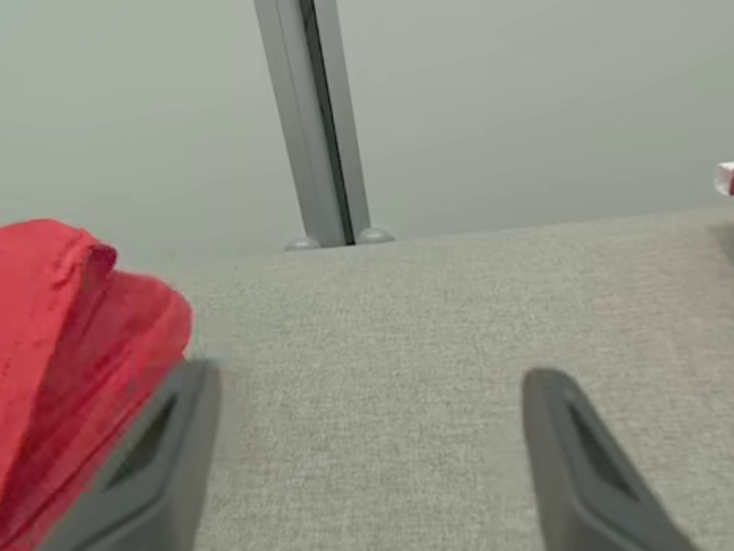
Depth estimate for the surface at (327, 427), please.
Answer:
273 mm
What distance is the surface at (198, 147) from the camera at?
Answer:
708 mm
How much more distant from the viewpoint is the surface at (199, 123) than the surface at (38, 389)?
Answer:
476 mm
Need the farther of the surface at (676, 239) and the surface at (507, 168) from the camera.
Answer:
the surface at (507, 168)
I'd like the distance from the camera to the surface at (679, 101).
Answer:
649 mm
